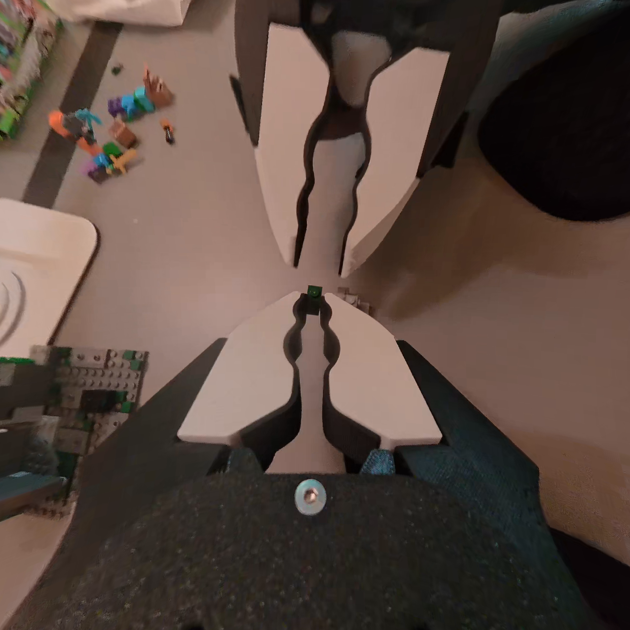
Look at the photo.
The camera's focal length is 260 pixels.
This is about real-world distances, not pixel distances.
The vector from point <257, 324> to point <403, 383> has a length of six centimetres.
In this image, the depth of point <403, 383> is roughly eight centimetres.
The distance from the camera to point <608, 239> comes out to eighteen centimetres.
Between point <233, 338> and point <46, 269>, the object deeper in the scene is point <46, 269>.
Looking at point <413, 221> and point <257, 324>, what sits nearer the lens is point <257, 324>.
The image puts point <273, 260> at a depth of twenty-two centimetres.
